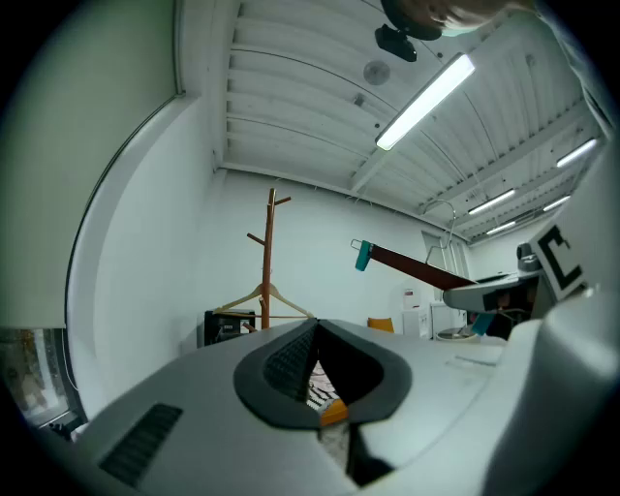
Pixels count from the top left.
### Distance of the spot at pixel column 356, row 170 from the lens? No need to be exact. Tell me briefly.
2.0 m, roughly.

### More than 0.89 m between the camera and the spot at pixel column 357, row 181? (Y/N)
Y

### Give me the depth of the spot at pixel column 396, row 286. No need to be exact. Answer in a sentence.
It's about 2.1 m away.

